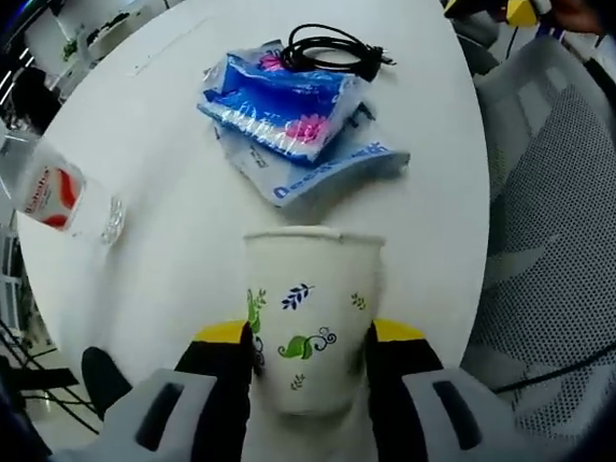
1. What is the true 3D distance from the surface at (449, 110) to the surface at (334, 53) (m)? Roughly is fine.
~0.15 meters.
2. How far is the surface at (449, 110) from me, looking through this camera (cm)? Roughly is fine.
~18 centimeters.
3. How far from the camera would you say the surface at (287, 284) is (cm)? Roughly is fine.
~9 centimeters.
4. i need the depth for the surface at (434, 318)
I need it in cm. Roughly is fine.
~13 centimeters.
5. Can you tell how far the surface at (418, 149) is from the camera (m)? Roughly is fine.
~0.17 meters.
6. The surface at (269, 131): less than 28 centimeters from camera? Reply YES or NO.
YES.
